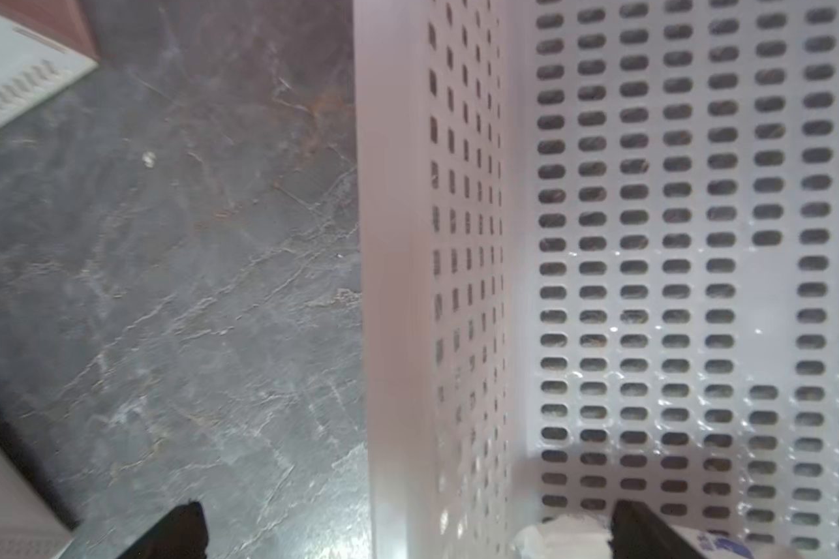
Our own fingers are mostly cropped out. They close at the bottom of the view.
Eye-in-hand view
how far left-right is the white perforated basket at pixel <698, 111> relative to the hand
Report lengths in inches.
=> right 5 inches
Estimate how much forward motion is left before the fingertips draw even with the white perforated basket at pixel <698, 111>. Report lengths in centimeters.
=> 12 centimeters
